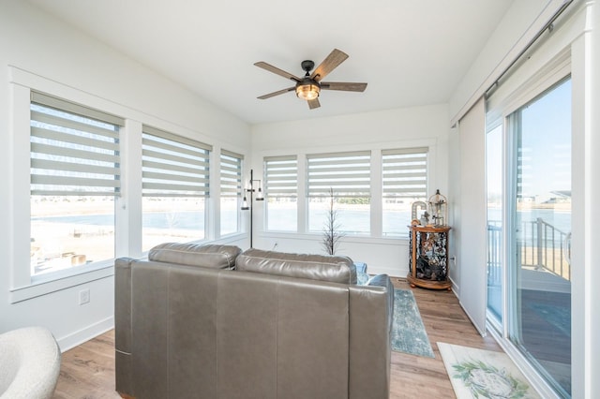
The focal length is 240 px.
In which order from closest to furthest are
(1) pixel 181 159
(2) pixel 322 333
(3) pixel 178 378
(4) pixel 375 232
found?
(2) pixel 322 333 < (3) pixel 178 378 < (1) pixel 181 159 < (4) pixel 375 232

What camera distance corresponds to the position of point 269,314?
120cm

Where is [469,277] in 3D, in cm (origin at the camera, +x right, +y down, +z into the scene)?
(185, 86, 268)

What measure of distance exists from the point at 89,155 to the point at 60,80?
2.12ft

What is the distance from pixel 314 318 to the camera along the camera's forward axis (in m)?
1.13

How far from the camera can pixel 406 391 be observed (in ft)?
5.38

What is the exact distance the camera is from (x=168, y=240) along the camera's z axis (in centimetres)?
322

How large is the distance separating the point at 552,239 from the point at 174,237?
12.4 feet

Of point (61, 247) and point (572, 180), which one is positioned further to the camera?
point (61, 247)

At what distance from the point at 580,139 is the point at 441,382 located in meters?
1.72

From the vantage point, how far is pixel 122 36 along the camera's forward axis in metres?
2.23

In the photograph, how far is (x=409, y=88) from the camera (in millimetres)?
3268

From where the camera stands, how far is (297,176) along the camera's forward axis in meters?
4.68

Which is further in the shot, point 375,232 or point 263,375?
point 375,232

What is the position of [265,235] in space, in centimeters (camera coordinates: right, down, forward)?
(-69, 73, 493)

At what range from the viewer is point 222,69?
9.18 feet

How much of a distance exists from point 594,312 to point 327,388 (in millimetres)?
1307

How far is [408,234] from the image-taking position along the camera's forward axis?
4016 mm

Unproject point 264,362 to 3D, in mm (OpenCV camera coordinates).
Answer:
(-173, 806, 1205)

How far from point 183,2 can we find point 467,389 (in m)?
3.44

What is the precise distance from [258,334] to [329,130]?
382 centimetres

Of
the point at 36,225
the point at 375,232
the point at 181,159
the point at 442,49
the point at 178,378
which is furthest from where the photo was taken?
the point at 375,232

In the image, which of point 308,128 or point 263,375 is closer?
point 263,375
